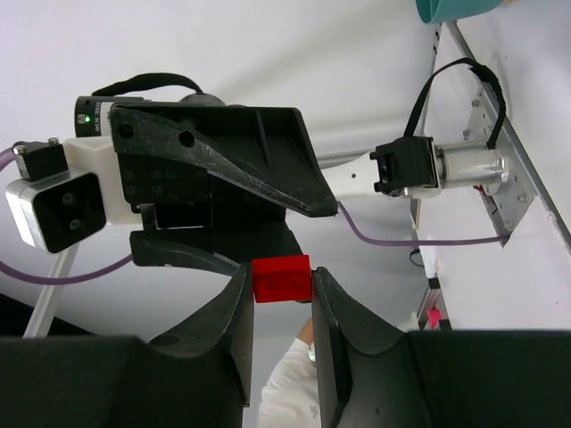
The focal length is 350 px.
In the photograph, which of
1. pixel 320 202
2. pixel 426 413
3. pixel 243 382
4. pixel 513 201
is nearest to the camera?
pixel 426 413

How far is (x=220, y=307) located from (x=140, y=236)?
0.139m

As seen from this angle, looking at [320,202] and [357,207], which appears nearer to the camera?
[320,202]

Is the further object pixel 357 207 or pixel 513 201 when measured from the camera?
pixel 357 207

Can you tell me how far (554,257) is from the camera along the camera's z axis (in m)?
0.380

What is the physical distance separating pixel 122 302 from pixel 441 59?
5.668ft

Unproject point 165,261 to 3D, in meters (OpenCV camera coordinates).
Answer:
(-0.077, 0.027, 0.215)

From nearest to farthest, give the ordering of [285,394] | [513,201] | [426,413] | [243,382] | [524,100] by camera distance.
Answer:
[426,413]
[243,382]
[524,100]
[513,201]
[285,394]

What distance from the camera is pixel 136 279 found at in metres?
1.568

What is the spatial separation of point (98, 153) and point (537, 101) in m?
0.440

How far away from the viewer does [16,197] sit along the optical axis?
0.614 feet

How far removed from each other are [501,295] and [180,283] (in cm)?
136.0

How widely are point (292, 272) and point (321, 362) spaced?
0.042 meters

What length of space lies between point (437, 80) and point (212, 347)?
0.770m

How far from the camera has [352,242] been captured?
1.380 metres

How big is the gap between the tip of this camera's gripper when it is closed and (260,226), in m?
0.084

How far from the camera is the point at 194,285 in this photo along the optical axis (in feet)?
5.303

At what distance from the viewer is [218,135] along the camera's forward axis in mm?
192

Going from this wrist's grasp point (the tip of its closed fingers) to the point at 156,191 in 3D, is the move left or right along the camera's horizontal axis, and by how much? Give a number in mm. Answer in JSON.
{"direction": "left", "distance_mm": 80}

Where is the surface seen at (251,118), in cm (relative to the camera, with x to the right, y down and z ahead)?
(-2.3, -5.6, 19.6)

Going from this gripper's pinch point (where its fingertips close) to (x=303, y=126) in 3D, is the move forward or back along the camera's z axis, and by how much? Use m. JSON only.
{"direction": "forward", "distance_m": 0.049}

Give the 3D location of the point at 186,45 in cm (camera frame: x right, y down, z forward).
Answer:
(-21.8, -36.0, 72.4)

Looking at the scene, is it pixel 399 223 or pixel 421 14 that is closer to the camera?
pixel 421 14

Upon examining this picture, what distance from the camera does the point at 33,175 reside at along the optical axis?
188 mm

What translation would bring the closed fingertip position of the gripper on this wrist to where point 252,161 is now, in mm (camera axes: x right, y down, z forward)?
(-16, -49, 20)

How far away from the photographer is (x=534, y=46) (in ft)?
1.248

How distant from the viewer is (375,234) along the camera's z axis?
132.8 cm
